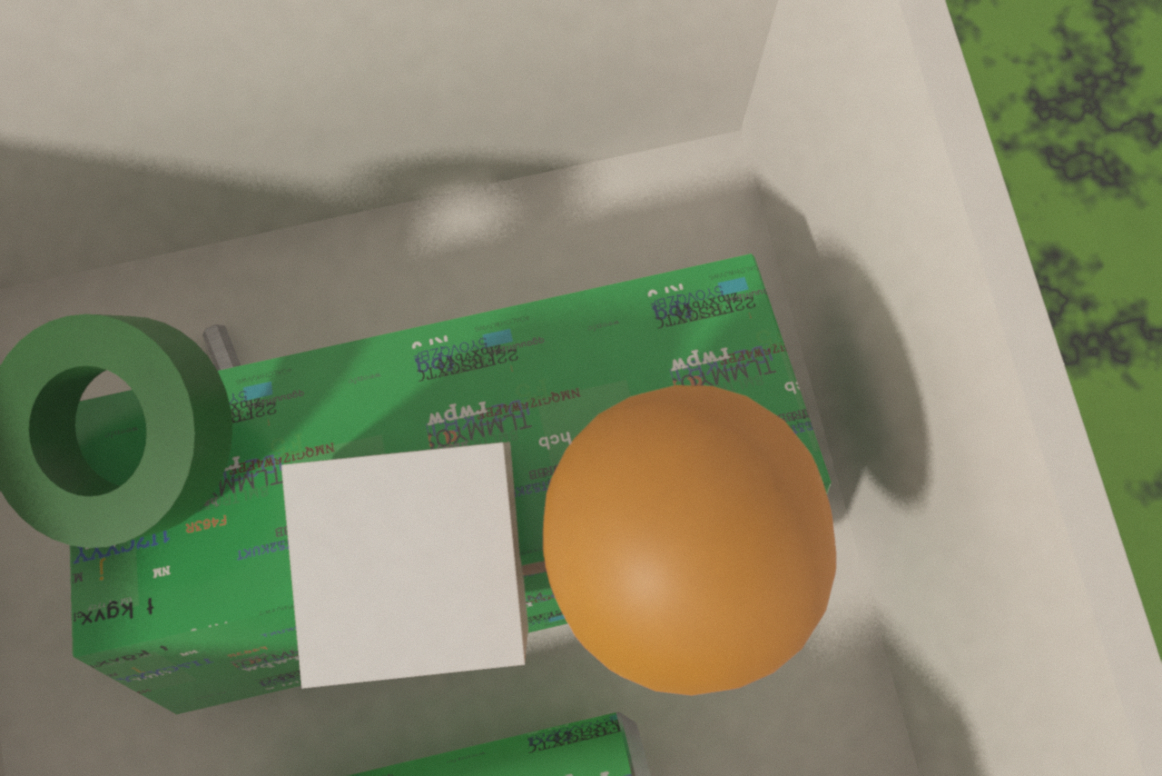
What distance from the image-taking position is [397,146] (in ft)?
1.237

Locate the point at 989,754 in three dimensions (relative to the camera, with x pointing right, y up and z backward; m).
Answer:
(0.103, -0.093, -0.304)

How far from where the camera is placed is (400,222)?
41.9 cm

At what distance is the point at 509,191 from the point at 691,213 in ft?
0.210

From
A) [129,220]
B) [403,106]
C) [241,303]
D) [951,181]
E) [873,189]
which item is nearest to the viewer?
[951,181]

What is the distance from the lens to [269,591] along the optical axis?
30.4cm

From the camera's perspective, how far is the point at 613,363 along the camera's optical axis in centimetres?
32.7

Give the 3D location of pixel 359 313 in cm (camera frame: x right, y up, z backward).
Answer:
(-7.6, 2.5, -41.1)

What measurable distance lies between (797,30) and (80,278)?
25.5 centimetres

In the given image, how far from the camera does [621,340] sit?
1.082ft

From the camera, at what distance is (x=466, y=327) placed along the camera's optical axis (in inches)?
13.17

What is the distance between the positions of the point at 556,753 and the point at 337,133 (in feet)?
0.627

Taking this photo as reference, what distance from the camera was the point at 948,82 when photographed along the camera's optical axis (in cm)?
24.8

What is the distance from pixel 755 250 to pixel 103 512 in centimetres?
22.9

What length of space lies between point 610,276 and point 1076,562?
217 millimetres

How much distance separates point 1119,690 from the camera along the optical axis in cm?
22.1

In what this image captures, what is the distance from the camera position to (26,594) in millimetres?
391

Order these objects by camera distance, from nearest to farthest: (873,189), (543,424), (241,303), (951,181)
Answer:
(951,181)
(873,189)
(543,424)
(241,303)

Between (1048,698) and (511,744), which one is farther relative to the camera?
(511,744)

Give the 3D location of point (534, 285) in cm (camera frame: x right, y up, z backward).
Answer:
(-1.6, 3.5, -41.3)

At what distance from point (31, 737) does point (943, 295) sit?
0.309 metres

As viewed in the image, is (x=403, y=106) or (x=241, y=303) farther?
(x=241, y=303)
